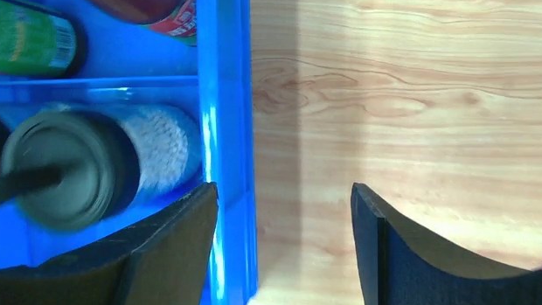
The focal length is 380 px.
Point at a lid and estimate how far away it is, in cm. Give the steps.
Pixel: (76, 141)
Edge pixels: (43, 111), (97, 220)
Size in the image = sqrt((97 - 43)**2 + (220 - 111)**2) = 122 px
Actual size ~ 5.8 cm
Depth = focal length * actual size / size in the image = 380 * 5.8 / 122 = 18.1 cm
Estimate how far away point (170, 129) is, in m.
0.240
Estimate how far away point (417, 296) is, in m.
0.068
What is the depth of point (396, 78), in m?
0.267
